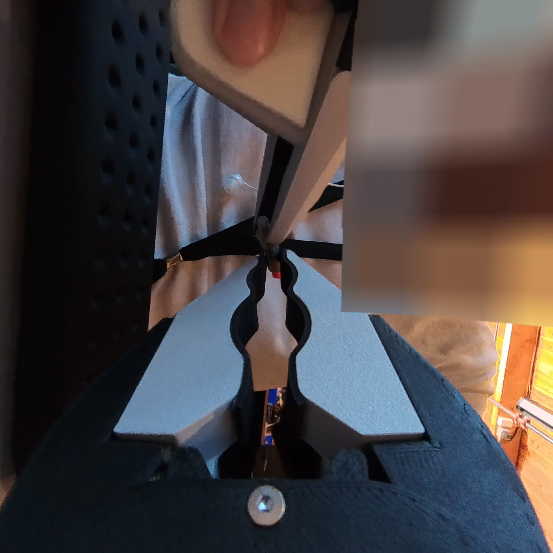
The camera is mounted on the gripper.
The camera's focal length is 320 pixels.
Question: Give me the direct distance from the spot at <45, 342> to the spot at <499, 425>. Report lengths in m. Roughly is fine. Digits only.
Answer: 4.21

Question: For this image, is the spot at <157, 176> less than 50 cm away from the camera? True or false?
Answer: True

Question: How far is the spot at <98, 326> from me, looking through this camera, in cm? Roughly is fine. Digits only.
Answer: 17

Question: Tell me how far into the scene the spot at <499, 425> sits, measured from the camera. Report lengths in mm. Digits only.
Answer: 3237

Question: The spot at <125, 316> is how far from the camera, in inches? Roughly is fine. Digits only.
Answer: 8

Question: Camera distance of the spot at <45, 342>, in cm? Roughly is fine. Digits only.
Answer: 14

